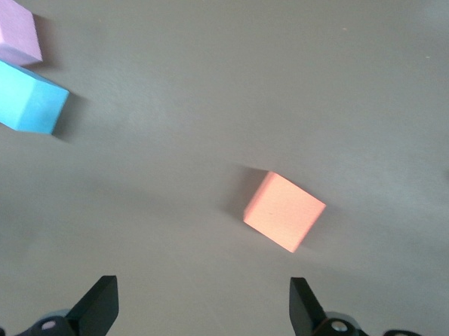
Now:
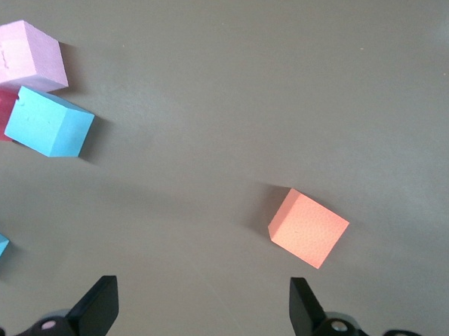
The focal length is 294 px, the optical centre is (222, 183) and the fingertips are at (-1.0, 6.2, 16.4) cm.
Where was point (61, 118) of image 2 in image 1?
[30, 90]
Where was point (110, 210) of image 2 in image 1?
[83, 191]
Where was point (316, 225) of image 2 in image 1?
[292, 207]
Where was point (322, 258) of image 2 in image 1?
[297, 242]
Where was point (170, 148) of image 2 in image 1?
[146, 128]
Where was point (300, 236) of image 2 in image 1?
[274, 218]
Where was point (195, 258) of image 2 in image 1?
[171, 244]
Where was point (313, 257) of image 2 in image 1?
[287, 240]
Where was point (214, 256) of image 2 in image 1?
[190, 241]
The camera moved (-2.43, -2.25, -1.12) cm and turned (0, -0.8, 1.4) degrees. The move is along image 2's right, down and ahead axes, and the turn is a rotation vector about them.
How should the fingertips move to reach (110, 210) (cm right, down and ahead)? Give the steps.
In image 1: (83, 191)
Lens distortion: small
With the camera's turn undone = (83, 191) rotated by (0, 0.8, -1.4) degrees = (88, 194)
Disparity in x = 88 - 110 = -22 px
Pixels from centre = 88 - 222 = -134 px
Depth = (focal length × move right - pixels from centre × move ahead) / disparity = (294 × (-2.43) - (-134) × (-1.12)) / (-22) = (-714.42 - 150.08) / (-22) = -864.5 / (-22) = 39.3 cm
Right of the camera = (x - centre x) × depth / focal length = (110 - 222) × 39.3 / 294 = -15.0 cm
Down from the camera = (y - centre y) × depth / focal length = (210 - 183) × 39.3 / 294 = 3.6 cm
From the fingertips = (right, down, depth) - fingertips = (-15.0, 3.6, 39.3) - (-1.0, 6.2, 16.4) = (-14.0, -2.6, 22.9) cm
Between the fingers? no
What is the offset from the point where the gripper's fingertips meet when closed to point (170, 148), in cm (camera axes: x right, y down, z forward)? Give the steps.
In image 1: (146, 128)
Lens distortion: small
With the camera's turn undone = (146, 128) rotated by (0, 0.8, -1.4) degrees = (149, 130)
Disparity in x = 149 - 170 = -21 px
Pixels from centre = 149 - 222 = -73 px
Depth = (focal length × move right - pixels from centre × move ahead) / disparity = (294 × (-2.43) - (-73) × (-1.12)) / (-21) = (-714.42 - 81.76) / (-21) = -796.18 / (-21) = 37.9 cm
Right of the camera = (x - centre x) × depth / focal length = (170 - 222) × 37.9 / 294 = -6.7 cm
Down from the camera = (y - centre y) × depth / focal length = (148 - 183) × 37.9 / 294 = -4.5 cm
From the fingertips = (right, down, depth) - fingertips = (-6.7, -4.5, 37.9) - (-1.0, 6.2, 16.4) = (-5.7, -10.7, 21.5) cm
Between the fingers? no
